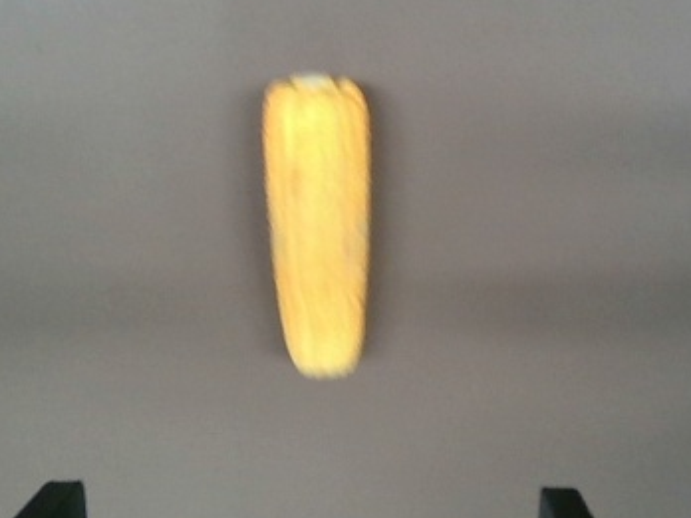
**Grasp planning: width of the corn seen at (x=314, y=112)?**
48 mm

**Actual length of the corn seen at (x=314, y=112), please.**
158 mm

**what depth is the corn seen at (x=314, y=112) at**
360 mm

